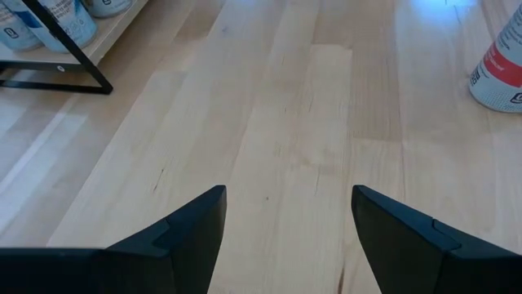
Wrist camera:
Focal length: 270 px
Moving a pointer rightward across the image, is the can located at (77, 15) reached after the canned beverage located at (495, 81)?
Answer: no
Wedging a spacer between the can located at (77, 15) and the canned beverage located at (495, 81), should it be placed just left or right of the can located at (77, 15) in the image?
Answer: right
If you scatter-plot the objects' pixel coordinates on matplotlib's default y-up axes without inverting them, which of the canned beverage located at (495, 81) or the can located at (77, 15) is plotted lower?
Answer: the can
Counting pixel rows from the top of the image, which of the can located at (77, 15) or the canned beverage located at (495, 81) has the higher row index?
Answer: the canned beverage
